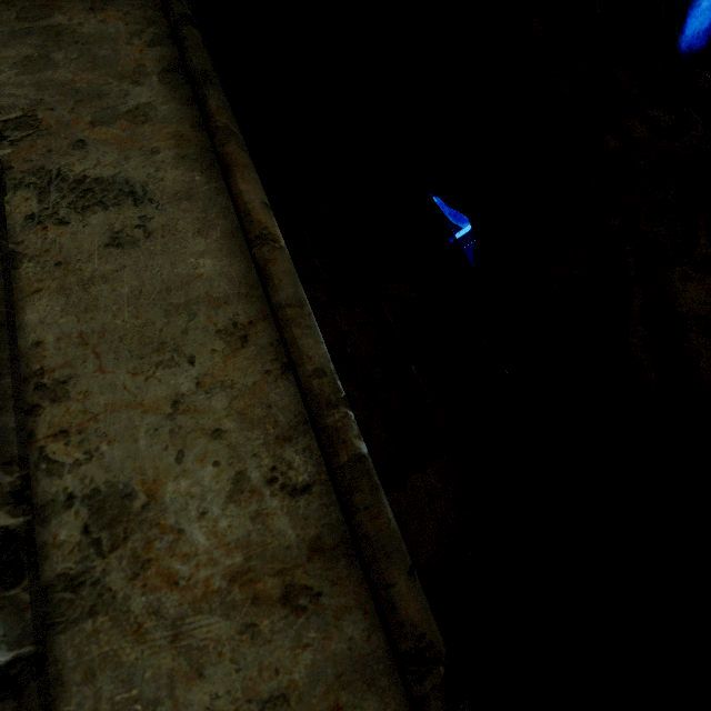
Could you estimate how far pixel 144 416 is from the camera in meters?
0.84

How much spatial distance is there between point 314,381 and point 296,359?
0.25 feet

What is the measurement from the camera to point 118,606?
0.70 meters

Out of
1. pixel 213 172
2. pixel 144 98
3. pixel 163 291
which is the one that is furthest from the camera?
pixel 144 98

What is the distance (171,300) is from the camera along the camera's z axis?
3.10 ft

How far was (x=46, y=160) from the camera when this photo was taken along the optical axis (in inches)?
42.6

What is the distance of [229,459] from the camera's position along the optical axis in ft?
2.67

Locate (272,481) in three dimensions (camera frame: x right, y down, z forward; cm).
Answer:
(-19, 28, 80)

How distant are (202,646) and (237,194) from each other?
110cm

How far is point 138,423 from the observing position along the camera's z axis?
0.83 m

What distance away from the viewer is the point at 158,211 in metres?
1.04

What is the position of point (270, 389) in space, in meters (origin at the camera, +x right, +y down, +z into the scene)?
(-0.21, 0.08, 0.88)

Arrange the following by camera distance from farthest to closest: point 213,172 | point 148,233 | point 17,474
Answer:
1. point 213,172
2. point 148,233
3. point 17,474

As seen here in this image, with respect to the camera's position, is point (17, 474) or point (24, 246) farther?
point (24, 246)

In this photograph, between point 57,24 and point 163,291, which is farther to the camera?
point 57,24

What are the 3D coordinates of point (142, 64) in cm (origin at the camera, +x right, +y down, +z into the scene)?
(-75, -103, 126)

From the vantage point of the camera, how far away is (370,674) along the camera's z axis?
69cm

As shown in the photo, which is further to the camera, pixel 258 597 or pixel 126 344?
pixel 126 344

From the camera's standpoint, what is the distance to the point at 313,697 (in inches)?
26.5

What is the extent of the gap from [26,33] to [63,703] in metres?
2.01

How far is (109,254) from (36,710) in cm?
98

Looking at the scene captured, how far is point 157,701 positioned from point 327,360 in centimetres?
73

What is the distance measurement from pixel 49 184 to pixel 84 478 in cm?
88
